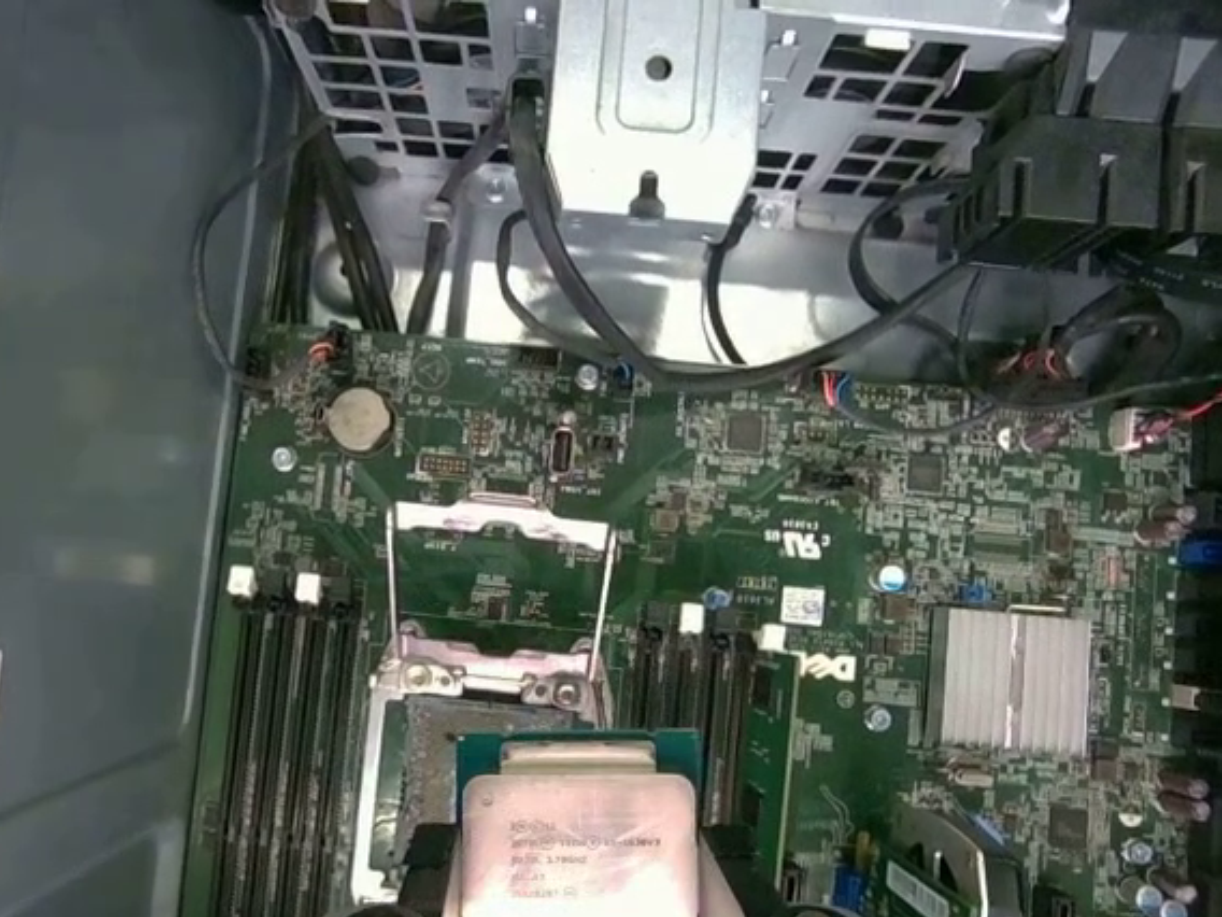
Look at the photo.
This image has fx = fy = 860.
Operator: How far into the scene is the finned silver heatsink at (1012, 672), counting from the camera? In inches, please. No need to be exact.
Robot: The z-distance from the camera to the finned silver heatsink at (1012, 672) is 10 inches.
Operator: Determine the physical width of the finned silver heatsink at (1012, 672). In inches, please. No need to be exact.
Robot: To grasp the finned silver heatsink at (1012, 672), the gripper must open about 2 inches.
Operator: Estimate how far from the lens the green motherboard is. In inches, please. No need to be exact.
Robot: The scene depth at the green motherboard is 11 inches.
